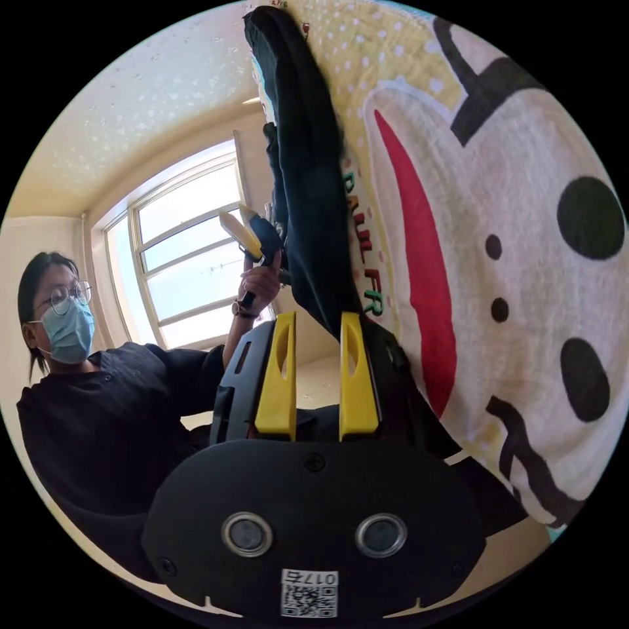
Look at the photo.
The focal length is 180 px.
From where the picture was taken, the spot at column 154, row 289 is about 104.1 cm away.
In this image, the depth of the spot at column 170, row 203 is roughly 89.6 cm.
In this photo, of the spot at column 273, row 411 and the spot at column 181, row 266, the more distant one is the spot at column 181, row 266.
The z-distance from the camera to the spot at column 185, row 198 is 91.0 cm.
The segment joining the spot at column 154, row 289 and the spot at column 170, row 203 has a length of 64.8 cm.
